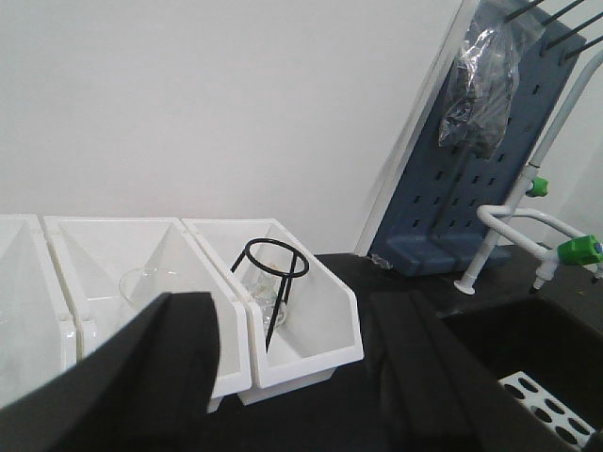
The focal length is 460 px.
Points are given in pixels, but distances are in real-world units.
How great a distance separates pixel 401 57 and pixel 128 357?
2.442 ft

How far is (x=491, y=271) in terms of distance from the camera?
107.6 centimetres

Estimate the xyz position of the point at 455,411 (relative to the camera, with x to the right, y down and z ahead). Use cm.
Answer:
(2.7, 3.2, 7.4)

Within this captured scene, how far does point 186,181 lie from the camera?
642 mm

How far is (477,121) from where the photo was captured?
2.563ft

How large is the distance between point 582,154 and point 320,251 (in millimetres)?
863

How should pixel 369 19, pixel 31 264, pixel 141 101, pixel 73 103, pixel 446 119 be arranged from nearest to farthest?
pixel 31 264 < pixel 73 103 < pixel 141 101 < pixel 369 19 < pixel 446 119

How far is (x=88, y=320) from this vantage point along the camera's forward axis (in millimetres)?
379

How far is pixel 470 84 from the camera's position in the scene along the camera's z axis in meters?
0.766

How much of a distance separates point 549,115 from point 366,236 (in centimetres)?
50.1

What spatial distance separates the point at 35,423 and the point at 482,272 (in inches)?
43.56

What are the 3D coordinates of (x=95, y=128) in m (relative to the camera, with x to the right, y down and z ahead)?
(-0.216, -0.091, 0.542)

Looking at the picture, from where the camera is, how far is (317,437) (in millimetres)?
492

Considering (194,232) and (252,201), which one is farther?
(252,201)

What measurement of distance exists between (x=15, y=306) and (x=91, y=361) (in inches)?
15.75

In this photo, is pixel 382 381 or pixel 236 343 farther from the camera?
pixel 236 343

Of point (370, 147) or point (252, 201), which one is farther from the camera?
point (370, 147)

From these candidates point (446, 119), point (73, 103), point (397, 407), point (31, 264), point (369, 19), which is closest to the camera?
point (397, 407)

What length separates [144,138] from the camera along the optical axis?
579mm

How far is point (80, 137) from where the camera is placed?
0.538 metres

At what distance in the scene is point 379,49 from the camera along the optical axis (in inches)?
28.20

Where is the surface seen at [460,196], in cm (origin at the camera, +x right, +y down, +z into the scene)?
(38.2, -2.4, 100.0)

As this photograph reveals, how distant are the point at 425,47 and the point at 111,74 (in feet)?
1.657
